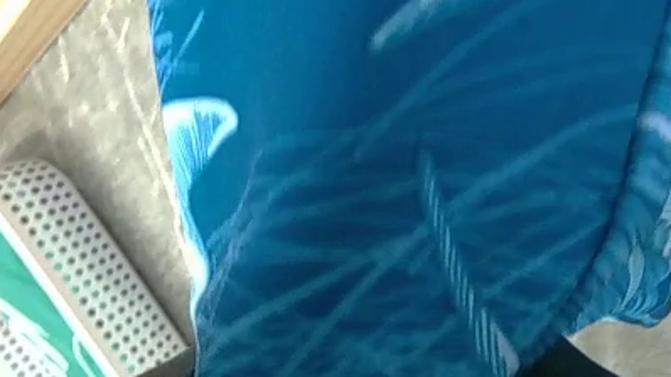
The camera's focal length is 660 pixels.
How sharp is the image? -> It is rather soft and smeared, with fine details blurred.
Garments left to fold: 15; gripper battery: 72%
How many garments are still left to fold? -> 15 garments
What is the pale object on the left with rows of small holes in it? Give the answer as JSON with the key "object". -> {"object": "perforated plastic basket or bin"}
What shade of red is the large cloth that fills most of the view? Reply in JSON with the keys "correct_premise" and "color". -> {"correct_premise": false, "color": "blue"}
